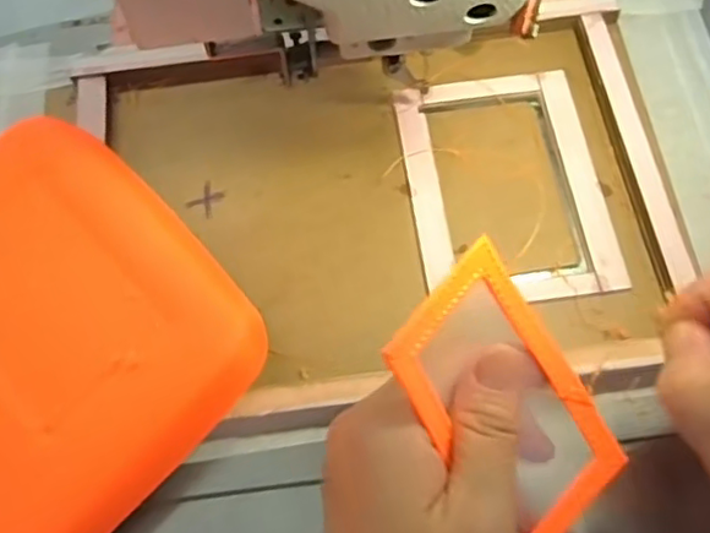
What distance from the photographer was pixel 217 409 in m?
0.303

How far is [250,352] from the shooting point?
0.307 m

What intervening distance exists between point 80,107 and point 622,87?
0.931 feet

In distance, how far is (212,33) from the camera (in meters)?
0.249

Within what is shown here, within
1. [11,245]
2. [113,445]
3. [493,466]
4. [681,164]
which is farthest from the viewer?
[681,164]

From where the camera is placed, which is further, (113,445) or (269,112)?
(269,112)

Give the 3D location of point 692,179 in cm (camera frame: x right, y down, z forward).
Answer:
(16.7, -4.4, 35.5)

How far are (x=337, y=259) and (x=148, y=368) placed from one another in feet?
0.332

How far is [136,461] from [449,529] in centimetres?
14.1

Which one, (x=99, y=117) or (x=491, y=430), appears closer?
(x=491, y=430)

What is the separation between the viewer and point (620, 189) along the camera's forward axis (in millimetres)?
354

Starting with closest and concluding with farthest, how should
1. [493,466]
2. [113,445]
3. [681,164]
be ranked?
[493,466] → [113,445] → [681,164]

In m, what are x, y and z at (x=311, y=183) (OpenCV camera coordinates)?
(-0.022, -0.043, 0.362)

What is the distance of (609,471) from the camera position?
0.883ft

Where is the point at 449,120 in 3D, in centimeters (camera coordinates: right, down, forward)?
(4.9, -7.6, 37.0)

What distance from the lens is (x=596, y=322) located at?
0.330m

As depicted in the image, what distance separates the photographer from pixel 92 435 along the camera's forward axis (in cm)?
29.5

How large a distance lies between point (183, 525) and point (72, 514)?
45mm

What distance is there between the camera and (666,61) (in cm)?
38.1

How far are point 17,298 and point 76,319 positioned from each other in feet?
0.102

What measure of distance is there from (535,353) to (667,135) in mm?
172

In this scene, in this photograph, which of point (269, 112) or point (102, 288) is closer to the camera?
point (102, 288)

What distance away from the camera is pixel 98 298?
313 millimetres
